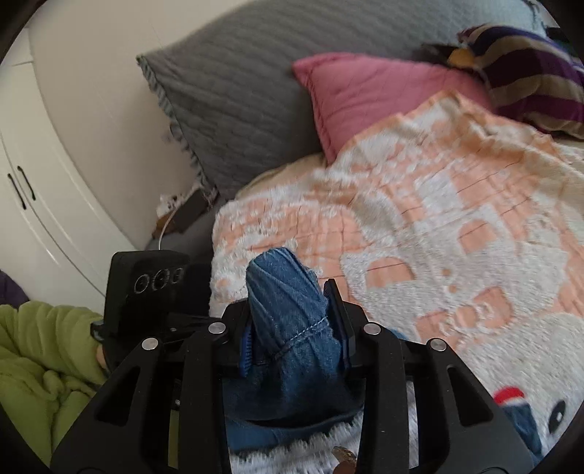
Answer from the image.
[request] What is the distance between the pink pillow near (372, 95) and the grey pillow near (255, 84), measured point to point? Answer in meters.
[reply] 0.32 m
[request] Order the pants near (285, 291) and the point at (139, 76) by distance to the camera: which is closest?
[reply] the pants near (285, 291)
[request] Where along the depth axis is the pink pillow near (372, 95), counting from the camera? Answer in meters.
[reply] 0.41 m
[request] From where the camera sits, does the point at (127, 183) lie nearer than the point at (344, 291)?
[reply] no
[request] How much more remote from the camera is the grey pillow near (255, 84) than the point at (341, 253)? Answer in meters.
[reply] 0.22 m
